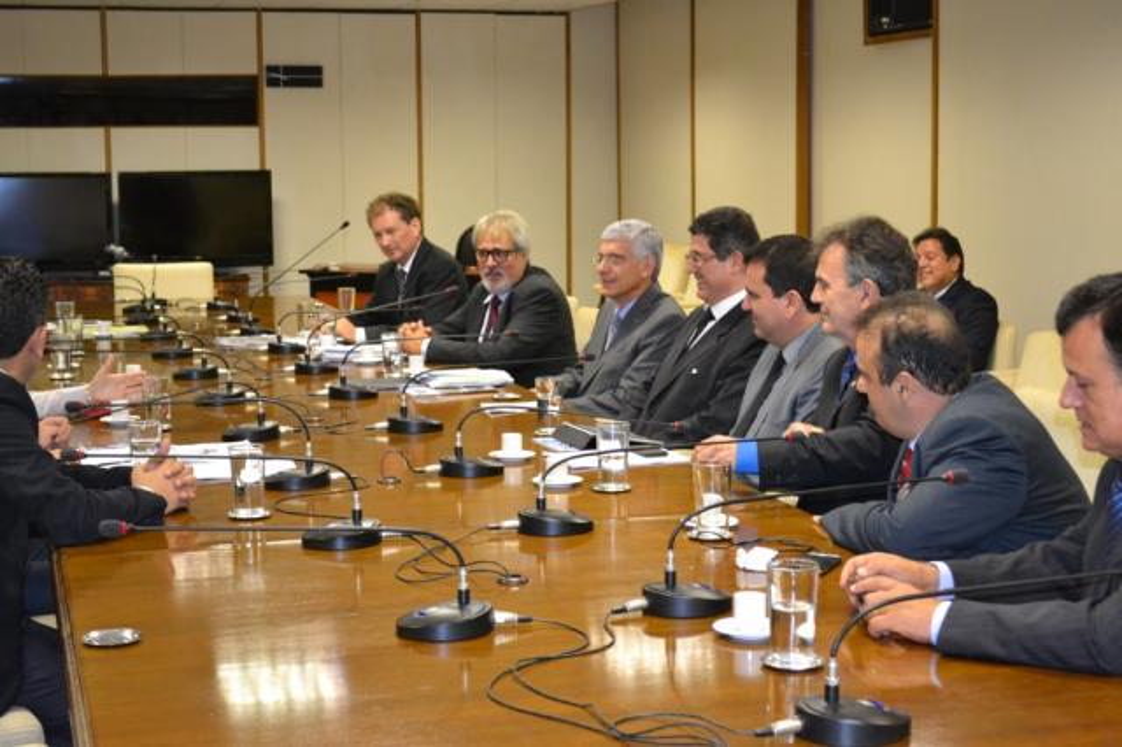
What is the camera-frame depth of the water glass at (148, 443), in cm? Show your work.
Opposite edges: (143, 419), (143, 463)
True span parallel to the image plane ≈ 10.6 cm
Apparent span = 463 − 419 = 44 px
Focal length ≈ 1620 px
Depth = focal length × true span ÷ apparent span = 1620 × 10.6 ÷ 44 = 390.3 cm
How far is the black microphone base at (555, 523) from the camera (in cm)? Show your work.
Opposite edges: (517, 523), (594, 523)
True span parallel to the image plane ≈ 15.2 cm
Apparent span = 594 − 517 = 77 px
Depth = focal length × true span ÷ apparent span = 1620 × 15.2 ÷ 77 = 319.8 cm
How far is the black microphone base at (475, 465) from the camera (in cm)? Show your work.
Opposite edges: (439, 467), (504, 467)
True span parallel to the image plane ≈ 15.5 cm
Apparent span = 504 − 439 = 65 px
Depth = focal length × true span ÷ apparent span = 1620 × 15.5 ÷ 65 = 386.3 cm
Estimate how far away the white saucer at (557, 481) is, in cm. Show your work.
Opposite edges: (531, 480), (583, 480)
True span parallel to the image plane ≈ 11.9 cm
Apparent span = 583 − 531 = 52 px
Depth = focal length × true span ÷ apparent span = 1620 × 11.9 ÷ 52 = 370.7 cm
